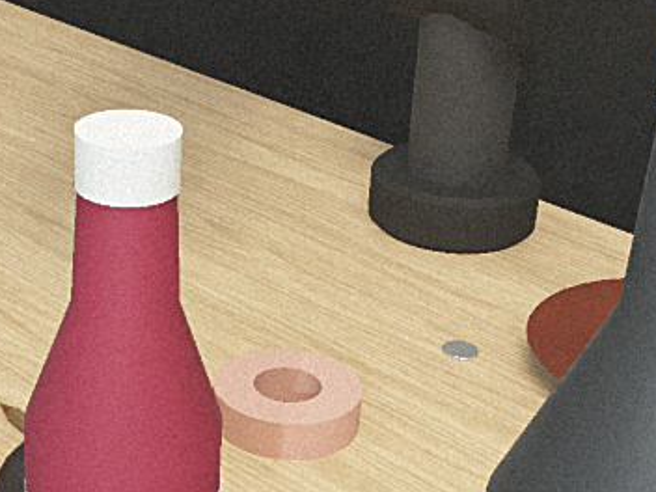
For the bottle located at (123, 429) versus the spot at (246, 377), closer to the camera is the bottle located at (123, 429).
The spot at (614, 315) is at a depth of thirty-three centimetres.
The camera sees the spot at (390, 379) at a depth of seventy-eight centimetres.
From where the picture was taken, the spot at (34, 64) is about one hundred seventeen centimetres away.
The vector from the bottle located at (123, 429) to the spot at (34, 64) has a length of seventy-eight centimetres.
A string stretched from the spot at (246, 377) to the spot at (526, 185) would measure twenty-seven centimetres.
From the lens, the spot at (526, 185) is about ninety-two centimetres away.
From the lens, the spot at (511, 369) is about seventy-nine centimetres away.
